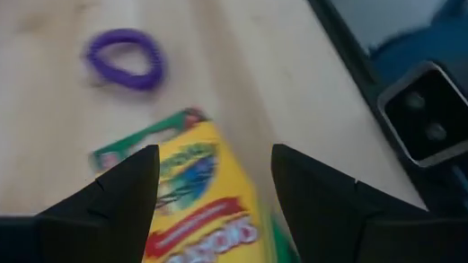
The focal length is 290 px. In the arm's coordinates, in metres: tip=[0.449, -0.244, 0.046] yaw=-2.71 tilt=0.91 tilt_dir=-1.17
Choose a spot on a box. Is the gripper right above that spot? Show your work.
Box: at (202, 196)
Where the gripper would land: (207, 189)
Offset right in the image ≈ -0.003 m
Offset up in the image ≈ -0.003 m
Image right, in the arm's axes = (cos(yaw), sin(yaw)) = (cos(-2.71), sin(-2.71)) = (-0.908, -0.418)
Image up, in the arm's axes = (-sin(yaw), cos(yaw)) = (0.418, -0.908)
Move = offset right * image right + offset up * image up = -0.003 * (-0.908, -0.418) + (-0.003) * (0.418, -0.908) = (0.001, 0.004) m
New position = tip + move = (0.449, -0.244) + (0.001, 0.004) = (0.450, -0.240) m
Length of the move = sqrt(0.001^2 + 0.004^2) = 0.004 m
Lined up (within 0.02 m)? 0.004 < 0.02, so yes
